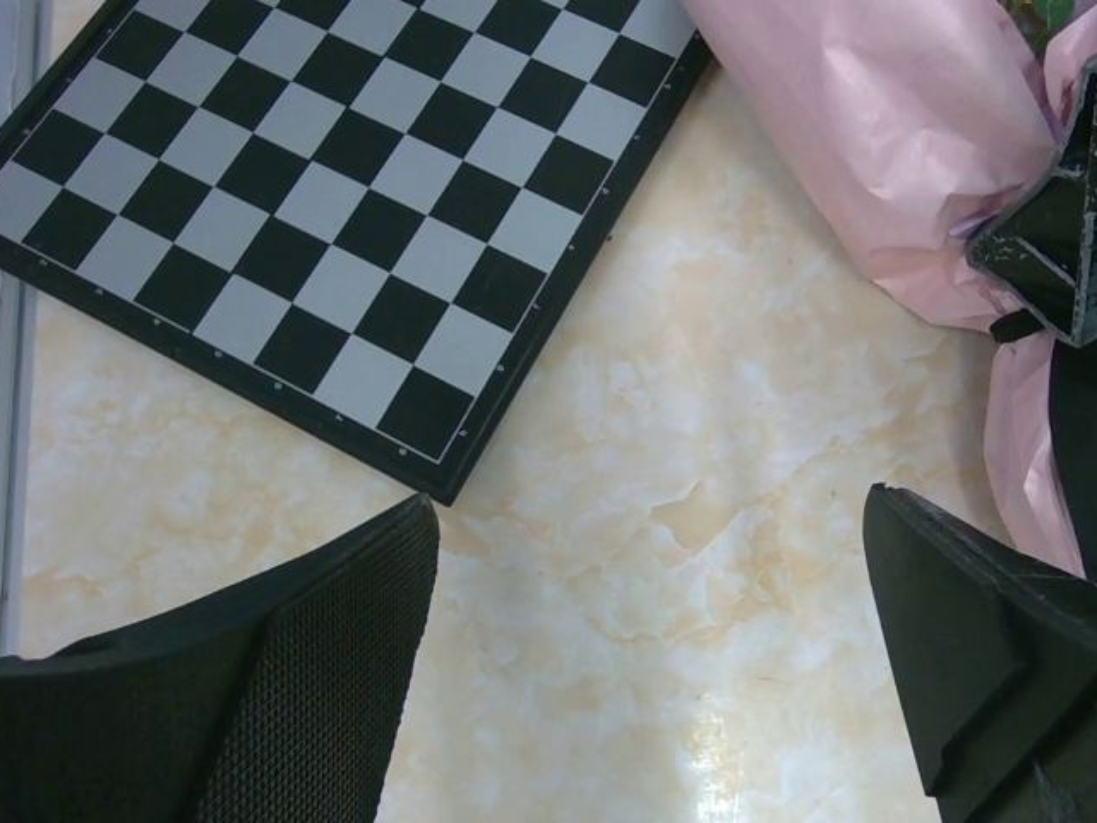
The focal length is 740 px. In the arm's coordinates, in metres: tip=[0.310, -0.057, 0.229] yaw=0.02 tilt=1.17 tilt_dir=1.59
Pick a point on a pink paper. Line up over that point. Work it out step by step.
Pink paper: at (912, 107)
Where the gripper would land: (664, 586)
Error right in the image ≈ 0.100 m
Error up in the image ≈ 0.177 m
Image right, in the arm's axes = (cos(yaw), sin(yaw)) = (cos(0.02), sin(0.02)) = (1.000, 0.020)
Image up, in the arm's axes = (-sin(yaw), cos(yaw)) = (-0.020, 1.000)
Move = error right · image right + error up · image up = 0.100 · (1.000, 0.020) + 0.177 · (-0.020, 1.000) = (0.096, 0.179) m
Goal = tip + move = (0.310, -0.057) + (0.096, 0.179) = (0.406, 0.122) m
Length of the move = √(0.096² + 0.179²) = 0.203 m
Lined up before the move (within 0.02 m)? 0.203 ≥ 0.02, so no
